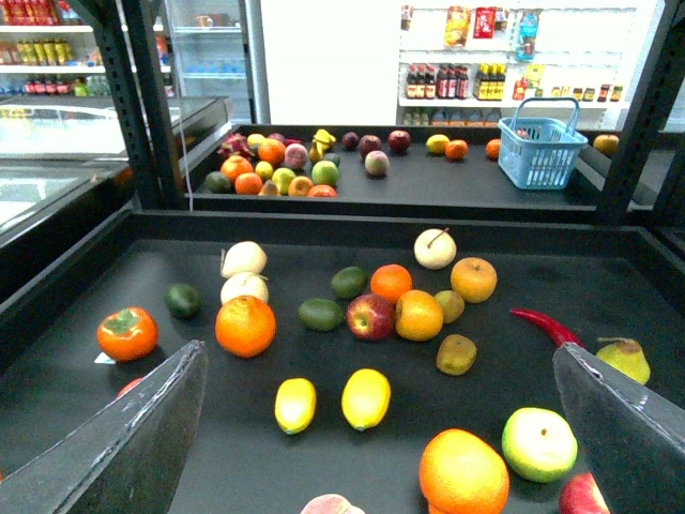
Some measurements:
fingertips to the large orange fruit, forward component along the approach axis only? Give it in centimetres. Format: JSON
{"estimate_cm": 20.2}
Measure how far the large orange fruit sits above or below the gripper's centerline in the wrist view. Give it in centimetres. Format: JSON Count up as positive.
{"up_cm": -35.1}
In this wrist-cam shot, is the large orange fruit right of the fingers? Format: JSON
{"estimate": true}
